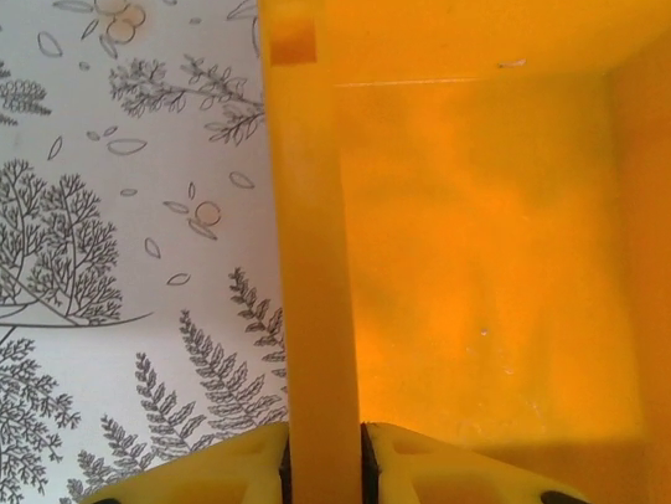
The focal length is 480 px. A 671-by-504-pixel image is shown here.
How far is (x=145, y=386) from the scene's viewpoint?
14.1 centimetres

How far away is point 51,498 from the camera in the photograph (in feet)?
0.446

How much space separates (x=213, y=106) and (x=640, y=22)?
0.120 metres

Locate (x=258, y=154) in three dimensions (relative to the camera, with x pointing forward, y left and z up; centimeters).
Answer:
(15.0, 2.4, 3.0)

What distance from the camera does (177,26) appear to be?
150 millimetres

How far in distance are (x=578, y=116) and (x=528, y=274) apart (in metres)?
0.051

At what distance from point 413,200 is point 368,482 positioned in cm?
8.9

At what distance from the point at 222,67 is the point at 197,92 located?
0.43 inches

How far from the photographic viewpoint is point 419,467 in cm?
7.0

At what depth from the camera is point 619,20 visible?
127mm

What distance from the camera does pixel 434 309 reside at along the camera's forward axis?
142mm

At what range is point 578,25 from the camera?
0.412ft

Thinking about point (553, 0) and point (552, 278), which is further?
point (552, 278)

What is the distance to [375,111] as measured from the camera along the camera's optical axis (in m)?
0.144

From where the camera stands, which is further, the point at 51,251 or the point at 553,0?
the point at 51,251

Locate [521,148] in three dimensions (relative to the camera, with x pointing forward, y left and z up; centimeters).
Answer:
(14.8, -5.6, 3.1)

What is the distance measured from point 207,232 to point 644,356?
138mm

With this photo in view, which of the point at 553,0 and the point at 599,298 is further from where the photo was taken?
the point at 599,298

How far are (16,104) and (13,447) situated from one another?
0.102 m

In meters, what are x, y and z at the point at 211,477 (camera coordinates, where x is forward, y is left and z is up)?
(0.069, 0.018, -0.033)

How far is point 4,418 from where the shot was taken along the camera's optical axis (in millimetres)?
136
